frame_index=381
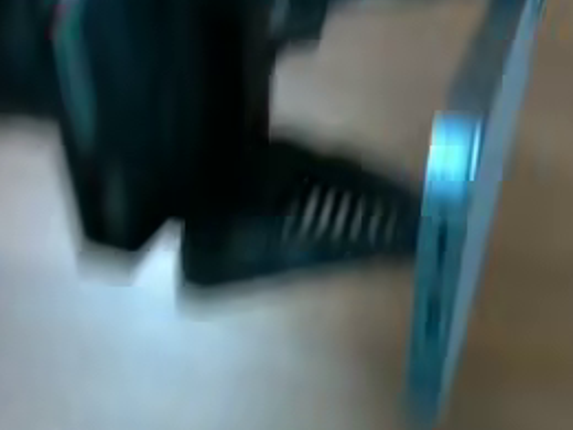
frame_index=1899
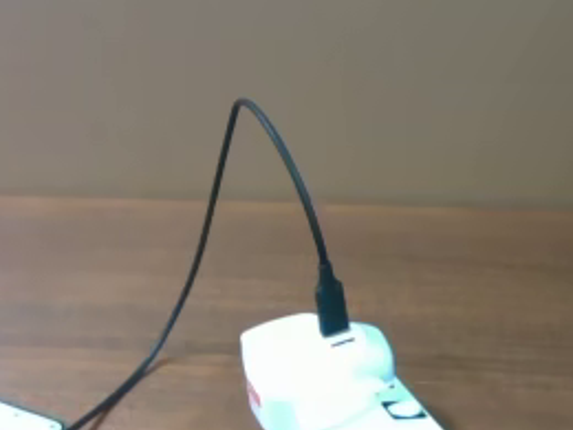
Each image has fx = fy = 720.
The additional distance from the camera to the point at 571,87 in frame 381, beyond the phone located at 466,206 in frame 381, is 11.9 in.
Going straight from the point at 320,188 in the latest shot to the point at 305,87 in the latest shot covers 3.7 in.
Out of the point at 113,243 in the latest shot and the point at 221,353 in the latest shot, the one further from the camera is the point at 113,243 in the latest shot.
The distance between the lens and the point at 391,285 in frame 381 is 16.0 in.
